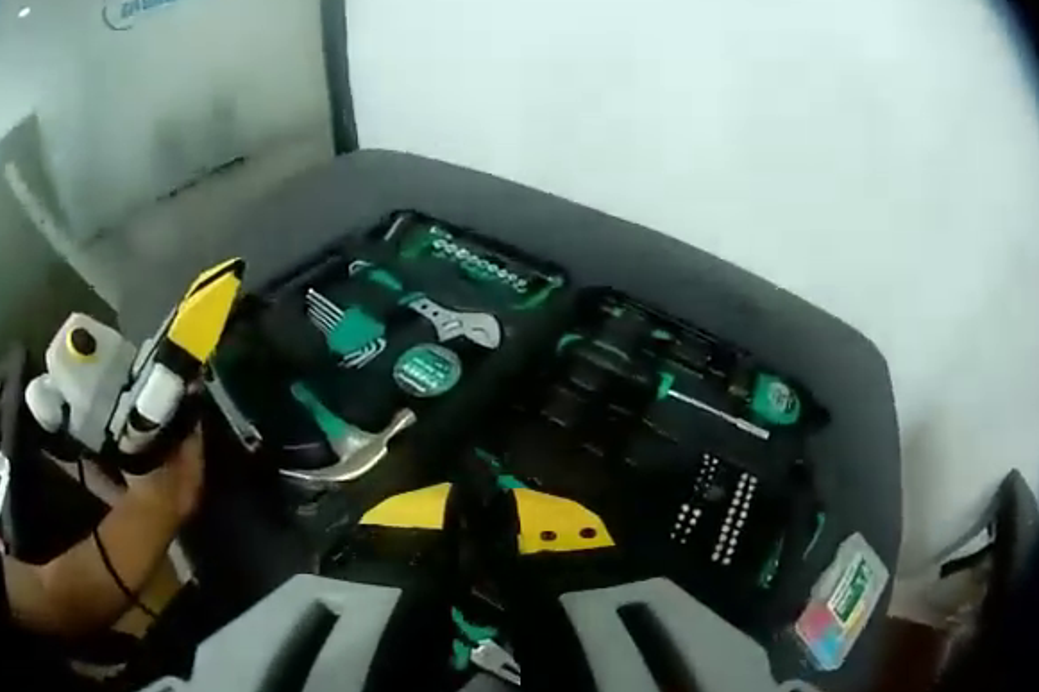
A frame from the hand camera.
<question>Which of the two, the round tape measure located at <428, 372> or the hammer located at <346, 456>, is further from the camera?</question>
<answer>the round tape measure</answer>
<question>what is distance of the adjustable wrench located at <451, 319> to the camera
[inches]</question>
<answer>approx. 13.5in</answer>
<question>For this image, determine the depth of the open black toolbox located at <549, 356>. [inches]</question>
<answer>approx. 12.5in</answer>
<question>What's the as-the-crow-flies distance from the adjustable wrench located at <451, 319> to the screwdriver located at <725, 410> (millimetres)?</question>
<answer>approx. 257mm</answer>
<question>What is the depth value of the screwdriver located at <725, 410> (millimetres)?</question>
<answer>approx. 266mm</answer>
